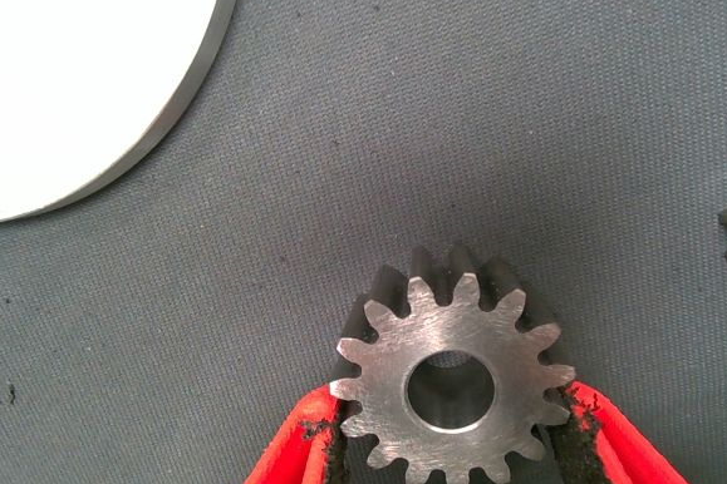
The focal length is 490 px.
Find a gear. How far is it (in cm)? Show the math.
Location: (447, 418)
Opposite edges: (376, 434), (521, 314)
Apparent span = sqrt((521 - 376)^2 + (434 - 314)^2) = 188 px
True span: about 3.1 cm
Distance from the camera = focal length * true span / apparent span = 490 * 3.1 / 188 = 8.1 cm
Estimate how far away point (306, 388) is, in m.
0.110
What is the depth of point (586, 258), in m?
0.100
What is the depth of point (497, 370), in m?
0.078
